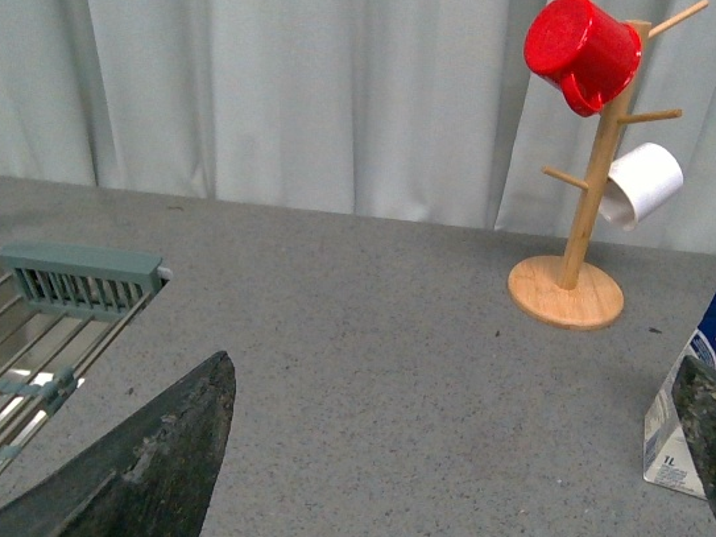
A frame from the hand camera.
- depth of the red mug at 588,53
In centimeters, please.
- 40.4 centimeters.
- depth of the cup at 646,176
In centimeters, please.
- 51.5 centimeters.
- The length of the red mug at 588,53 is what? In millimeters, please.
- It comes to about 93 millimeters.
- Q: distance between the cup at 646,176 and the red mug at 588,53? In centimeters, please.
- I get 16.5 centimeters.
